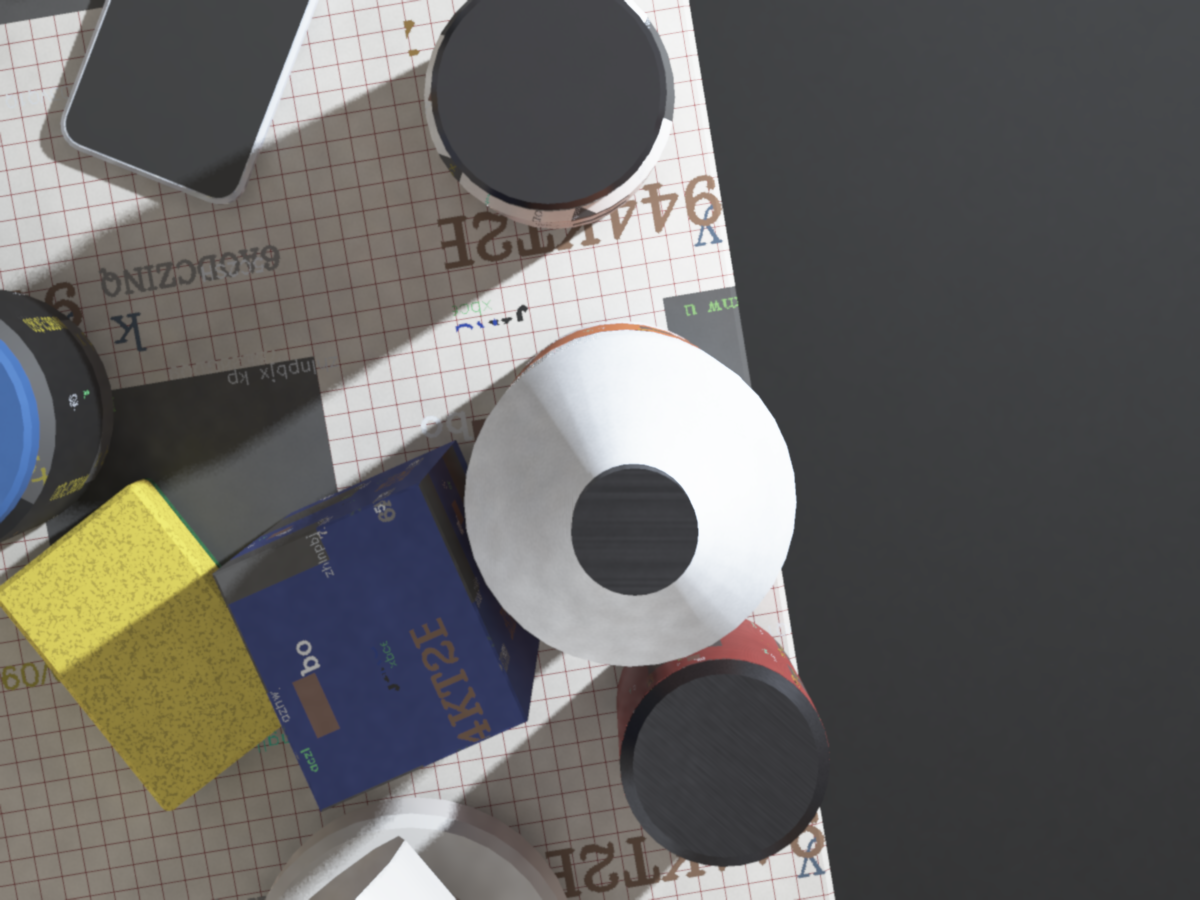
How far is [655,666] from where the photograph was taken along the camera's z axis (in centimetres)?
81.3

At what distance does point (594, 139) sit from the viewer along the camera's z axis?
755 mm

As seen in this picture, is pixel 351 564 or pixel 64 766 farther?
pixel 64 766

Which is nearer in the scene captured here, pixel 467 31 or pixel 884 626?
pixel 467 31

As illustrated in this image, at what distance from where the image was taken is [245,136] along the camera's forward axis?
34.52 inches

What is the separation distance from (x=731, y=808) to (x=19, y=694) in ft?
0.92

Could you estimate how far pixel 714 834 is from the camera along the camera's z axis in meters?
0.78

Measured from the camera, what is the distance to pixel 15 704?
0.90m

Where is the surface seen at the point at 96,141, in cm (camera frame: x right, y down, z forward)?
(-17.7, -10.9, 87.7)

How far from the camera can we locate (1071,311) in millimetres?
1737

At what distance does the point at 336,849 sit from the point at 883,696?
936 millimetres

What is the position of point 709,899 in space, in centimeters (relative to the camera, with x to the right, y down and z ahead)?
(4.0, 16.3, 90.4)

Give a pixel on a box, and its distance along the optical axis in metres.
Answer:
(380,629), 0.709 metres

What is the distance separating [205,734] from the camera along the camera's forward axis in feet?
2.85

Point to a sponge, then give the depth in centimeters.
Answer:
(145, 642), 86.6 centimeters

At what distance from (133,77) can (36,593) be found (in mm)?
184

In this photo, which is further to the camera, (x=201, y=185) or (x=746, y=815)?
(x=201, y=185)

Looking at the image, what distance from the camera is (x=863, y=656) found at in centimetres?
175.4

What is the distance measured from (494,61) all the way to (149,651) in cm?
25.2
